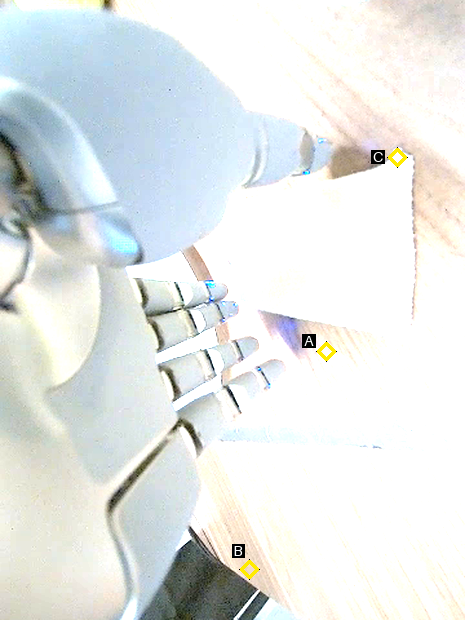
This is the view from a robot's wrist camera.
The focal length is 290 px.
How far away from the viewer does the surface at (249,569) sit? approx. 41.4 cm
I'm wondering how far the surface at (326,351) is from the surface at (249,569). approx. 40.1 cm
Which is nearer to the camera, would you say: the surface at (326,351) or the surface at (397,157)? the surface at (397,157)
